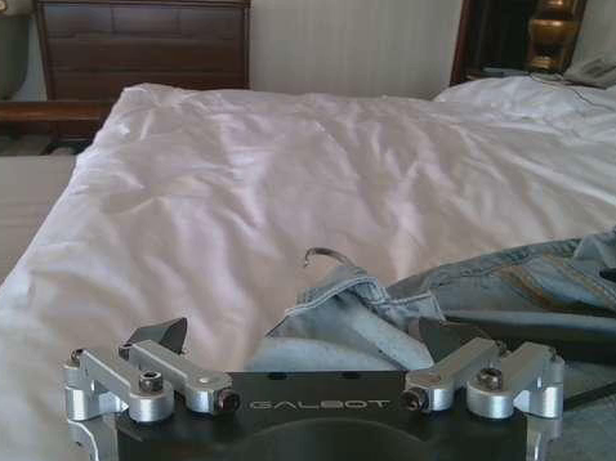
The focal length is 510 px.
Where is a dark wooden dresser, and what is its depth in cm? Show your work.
Position in the image: (107, 43)
Edges: (41, 45), (248, 45)
Apparent size = 248 - 41 = 207 px
Physical size ~ 112.3 cm
Distance = focal length * physical size / apparent size = 510 * 112.3 / 207 = 276.7 cm
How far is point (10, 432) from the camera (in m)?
0.297
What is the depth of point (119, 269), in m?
0.500
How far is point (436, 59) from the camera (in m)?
3.671
